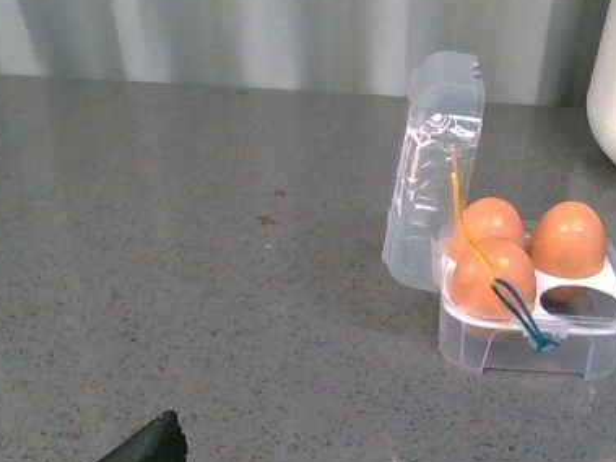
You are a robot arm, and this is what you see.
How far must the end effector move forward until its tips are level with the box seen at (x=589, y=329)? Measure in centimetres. 18.5 centimetres
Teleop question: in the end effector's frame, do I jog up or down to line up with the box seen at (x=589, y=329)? down
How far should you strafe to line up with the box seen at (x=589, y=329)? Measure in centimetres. 8.7 centimetres right
